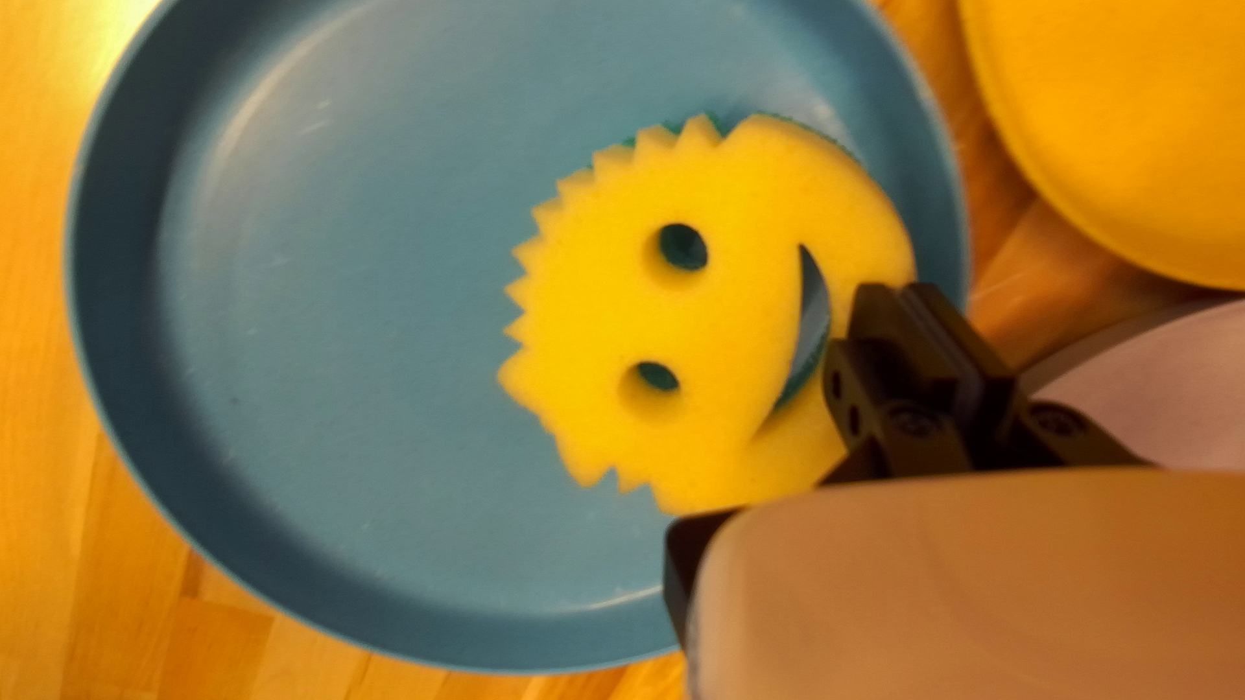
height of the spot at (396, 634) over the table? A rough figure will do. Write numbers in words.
two centimetres
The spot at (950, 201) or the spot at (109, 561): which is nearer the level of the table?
the spot at (109, 561)
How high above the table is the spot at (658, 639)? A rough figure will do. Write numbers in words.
two centimetres
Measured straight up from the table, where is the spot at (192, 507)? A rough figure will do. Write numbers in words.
two centimetres
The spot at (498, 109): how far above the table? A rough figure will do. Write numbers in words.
zero centimetres
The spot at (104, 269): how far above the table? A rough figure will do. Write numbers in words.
two centimetres
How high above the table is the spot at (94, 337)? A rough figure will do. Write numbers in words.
two centimetres
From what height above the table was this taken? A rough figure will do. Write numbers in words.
twenty centimetres
